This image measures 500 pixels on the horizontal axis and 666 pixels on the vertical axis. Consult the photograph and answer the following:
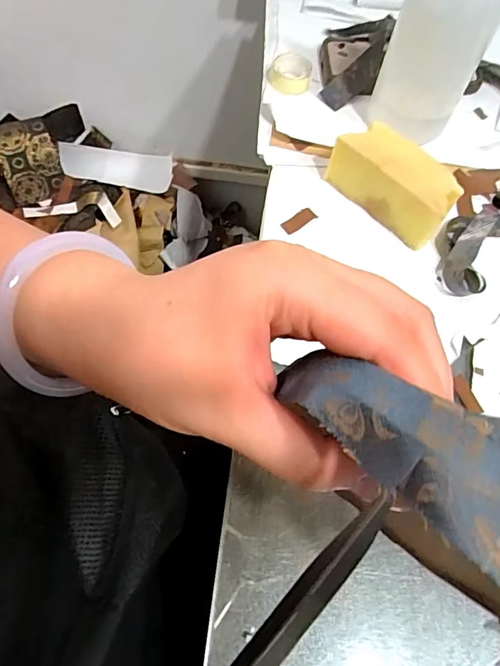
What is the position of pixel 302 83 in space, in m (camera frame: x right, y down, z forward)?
(0.053, -0.253, 0.465)

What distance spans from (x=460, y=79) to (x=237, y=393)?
0.382 meters

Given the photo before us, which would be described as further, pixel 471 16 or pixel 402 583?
pixel 471 16

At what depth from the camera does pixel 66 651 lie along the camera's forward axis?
27.1cm

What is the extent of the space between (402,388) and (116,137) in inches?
32.90

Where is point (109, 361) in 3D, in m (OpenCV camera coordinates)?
(-0.050, 0.010, 0.162)

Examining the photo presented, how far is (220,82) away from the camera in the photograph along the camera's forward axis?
2.293ft

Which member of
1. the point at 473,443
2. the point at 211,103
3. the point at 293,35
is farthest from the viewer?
the point at 211,103

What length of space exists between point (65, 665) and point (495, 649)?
0.829 ft

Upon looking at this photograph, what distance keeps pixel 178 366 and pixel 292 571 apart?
0.641 feet

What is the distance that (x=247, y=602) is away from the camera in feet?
0.907

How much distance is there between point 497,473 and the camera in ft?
0.357

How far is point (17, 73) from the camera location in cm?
70.6

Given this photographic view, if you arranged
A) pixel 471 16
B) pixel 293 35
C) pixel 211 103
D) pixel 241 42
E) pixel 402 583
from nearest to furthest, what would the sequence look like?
1. pixel 402 583
2. pixel 471 16
3. pixel 293 35
4. pixel 241 42
5. pixel 211 103

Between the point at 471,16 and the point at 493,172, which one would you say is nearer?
the point at 471,16

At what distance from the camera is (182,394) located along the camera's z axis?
15.6cm

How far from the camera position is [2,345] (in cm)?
21.9

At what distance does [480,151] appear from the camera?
0.446m

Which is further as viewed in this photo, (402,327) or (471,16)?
(471,16)

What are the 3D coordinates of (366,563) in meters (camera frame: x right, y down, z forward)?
(0.073, 0.145, 0.289)

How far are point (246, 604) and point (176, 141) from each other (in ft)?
2.481

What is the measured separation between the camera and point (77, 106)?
764mm

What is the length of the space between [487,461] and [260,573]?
21.6cm
